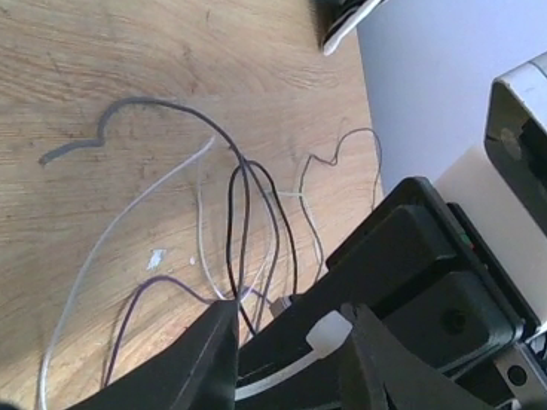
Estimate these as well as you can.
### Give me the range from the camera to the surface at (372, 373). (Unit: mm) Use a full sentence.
The surface at (372, 373) appears at a camera distance of 93 millimeters.

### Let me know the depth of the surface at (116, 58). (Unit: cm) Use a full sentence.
The range from the camera to the surface at (116, 58) is 29.1 centimeters.

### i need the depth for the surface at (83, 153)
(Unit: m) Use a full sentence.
The surface at (83, 153) appears at a camera distance of 0.260 meters.

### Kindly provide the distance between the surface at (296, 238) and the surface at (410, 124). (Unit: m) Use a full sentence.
The segment joining the surface at (296, 238) and the surface at (410, 124) has a length of 0.405 meters.

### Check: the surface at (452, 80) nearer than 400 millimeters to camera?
no

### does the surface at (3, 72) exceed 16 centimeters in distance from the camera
yes

